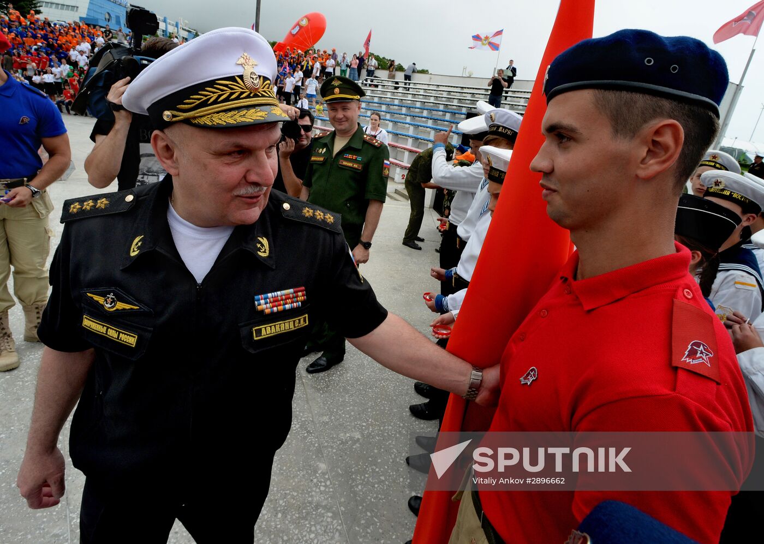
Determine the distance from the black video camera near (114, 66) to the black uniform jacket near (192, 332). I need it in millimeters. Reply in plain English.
The straight-line distance between the black video camera near (114, 66) and the black uniform jacket near (192, 332) is 1226 millimetres.
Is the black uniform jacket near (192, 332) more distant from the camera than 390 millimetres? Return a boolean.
true
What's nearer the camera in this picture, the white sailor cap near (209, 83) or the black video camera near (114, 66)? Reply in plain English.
In the comparison between the white sailor cap near (209, 83) and the black video camera near (114, 66), the closer to the camera is the white sailor cap.
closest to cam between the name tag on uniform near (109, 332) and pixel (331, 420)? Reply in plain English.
In the depth comparison of the name tag on uniform near (109, 332) and pixel (331, 420), the closer one is the name tag on uniform near (109, 332).
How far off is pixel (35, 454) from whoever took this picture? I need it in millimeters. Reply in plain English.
Looking through the camera, pixel (35, 454) is about 1049 millimetres away.
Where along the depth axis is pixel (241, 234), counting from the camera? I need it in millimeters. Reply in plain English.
The camera is separated from pixel (241, 234) by 965 millimetres.
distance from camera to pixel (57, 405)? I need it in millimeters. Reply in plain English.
Pixel (57, 405) appears at a camera distance of 1032 millimetres.
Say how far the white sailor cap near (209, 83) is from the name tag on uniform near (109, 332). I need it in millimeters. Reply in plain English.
As the crow flies, the white sailor cap near (209, 83) to the name tag on uniform near (109, 332) is 474 millimetres.
